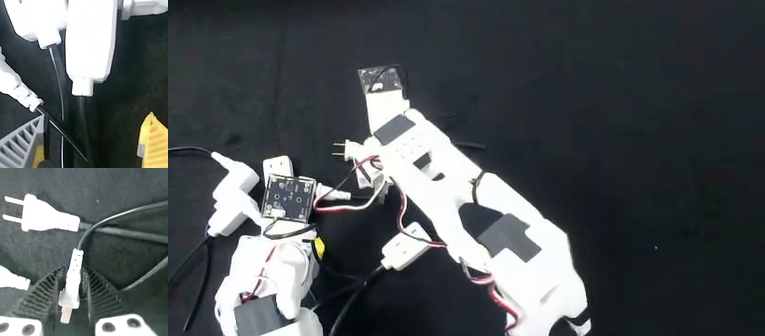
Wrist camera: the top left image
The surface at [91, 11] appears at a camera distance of twelve centimetres.
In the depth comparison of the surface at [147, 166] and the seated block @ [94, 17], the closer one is the surface at [147, 166].
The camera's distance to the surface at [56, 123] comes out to fourteen centimetres.
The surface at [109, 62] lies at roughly twelve centimetres from the camera.
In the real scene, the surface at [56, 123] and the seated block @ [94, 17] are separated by six centimetres, point to point.
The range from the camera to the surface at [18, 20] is fourteen centimetres.
